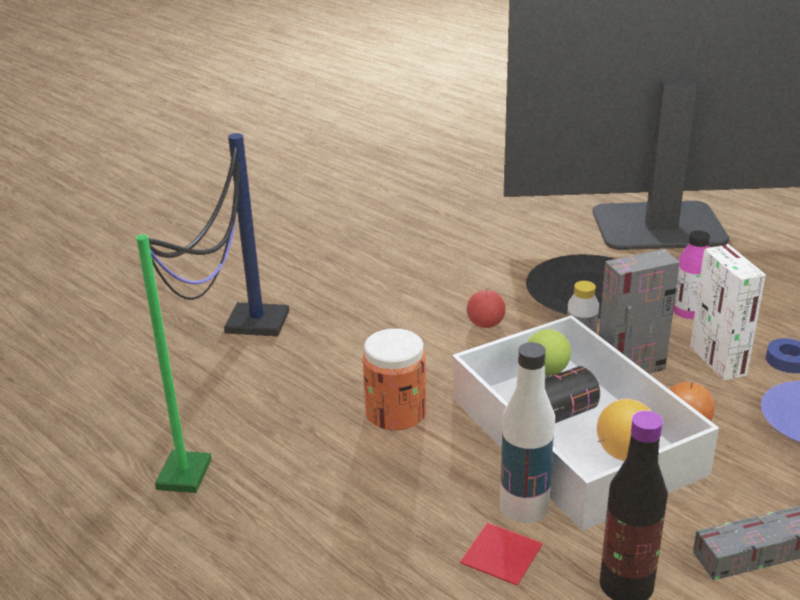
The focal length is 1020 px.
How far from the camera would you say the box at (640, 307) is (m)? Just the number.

1.40

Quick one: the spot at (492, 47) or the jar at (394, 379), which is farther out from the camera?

spot at (492, 47)

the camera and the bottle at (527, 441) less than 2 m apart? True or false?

true

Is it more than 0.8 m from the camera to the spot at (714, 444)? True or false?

true

